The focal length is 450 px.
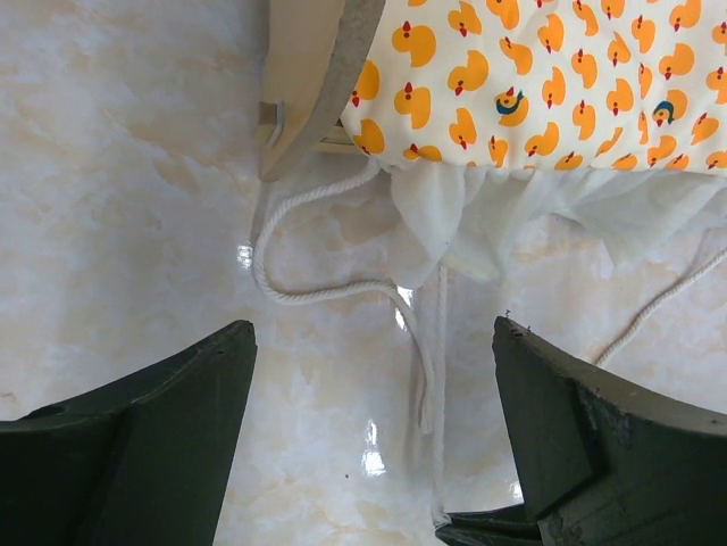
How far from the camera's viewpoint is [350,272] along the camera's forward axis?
0.293m

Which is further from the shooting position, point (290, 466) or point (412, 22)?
point (290, 466)

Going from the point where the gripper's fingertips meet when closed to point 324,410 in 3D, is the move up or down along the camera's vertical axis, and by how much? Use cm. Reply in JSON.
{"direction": "down", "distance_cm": 7.1}

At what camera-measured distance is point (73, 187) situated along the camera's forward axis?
0.238 metres

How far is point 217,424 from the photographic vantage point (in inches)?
4.46

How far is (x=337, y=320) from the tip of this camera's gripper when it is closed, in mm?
145

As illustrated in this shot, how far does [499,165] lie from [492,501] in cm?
27.2

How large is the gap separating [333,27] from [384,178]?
19.0 centimetres

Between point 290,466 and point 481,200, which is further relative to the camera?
point 290,466

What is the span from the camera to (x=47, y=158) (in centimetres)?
23.3

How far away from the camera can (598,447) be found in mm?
78

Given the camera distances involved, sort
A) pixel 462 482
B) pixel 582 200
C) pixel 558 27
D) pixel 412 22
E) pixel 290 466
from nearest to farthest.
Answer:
pixel 412 22
pixel 558 27
pixel 582 200
pixel 290 466
pixel 462 482

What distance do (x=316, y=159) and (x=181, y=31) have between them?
104 mm

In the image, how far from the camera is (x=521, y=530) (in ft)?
0.749

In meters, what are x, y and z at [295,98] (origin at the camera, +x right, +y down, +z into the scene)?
(-0.026, -0.062, 0.157)

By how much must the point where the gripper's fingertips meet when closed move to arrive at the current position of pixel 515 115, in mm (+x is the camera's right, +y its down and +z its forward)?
(57, -82, 28)

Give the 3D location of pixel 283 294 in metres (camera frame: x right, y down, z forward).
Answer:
(-0.054, 0.013, 0.279)

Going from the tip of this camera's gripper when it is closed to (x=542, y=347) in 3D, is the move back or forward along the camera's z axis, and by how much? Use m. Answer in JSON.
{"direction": "back", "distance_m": 0.035}

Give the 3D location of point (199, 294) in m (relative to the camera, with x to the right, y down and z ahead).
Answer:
(-0.101, 0.012, 0.263)

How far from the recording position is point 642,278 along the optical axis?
0.378 meters

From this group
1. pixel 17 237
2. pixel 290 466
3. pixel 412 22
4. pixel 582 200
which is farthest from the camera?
pixel 290 466

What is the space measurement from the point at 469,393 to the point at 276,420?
5.58 inches

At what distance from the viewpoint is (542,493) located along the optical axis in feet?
0.340

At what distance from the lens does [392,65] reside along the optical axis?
0.158m

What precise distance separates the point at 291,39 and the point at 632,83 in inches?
6.15

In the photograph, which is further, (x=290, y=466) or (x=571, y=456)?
(x=290, y=466)

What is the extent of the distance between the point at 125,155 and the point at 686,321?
0.465 m
